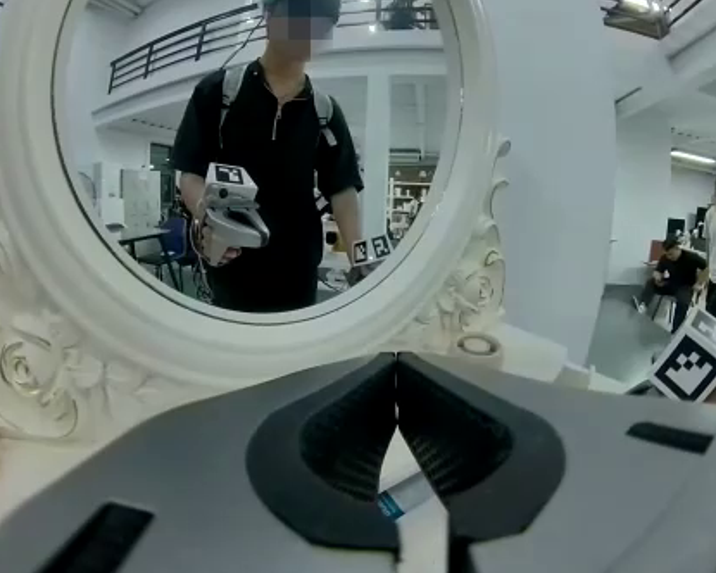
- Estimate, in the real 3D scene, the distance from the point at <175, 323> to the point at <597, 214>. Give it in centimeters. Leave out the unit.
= 86.7
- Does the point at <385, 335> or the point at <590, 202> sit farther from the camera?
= point at <590, 202>
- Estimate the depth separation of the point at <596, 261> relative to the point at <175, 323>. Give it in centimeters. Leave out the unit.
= 35.7
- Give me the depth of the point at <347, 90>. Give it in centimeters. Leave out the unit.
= 231.9
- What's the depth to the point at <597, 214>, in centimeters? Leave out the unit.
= 50.7
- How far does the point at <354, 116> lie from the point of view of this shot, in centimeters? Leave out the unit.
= 242.6
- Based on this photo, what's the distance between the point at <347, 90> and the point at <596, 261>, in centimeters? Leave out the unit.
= 283.5
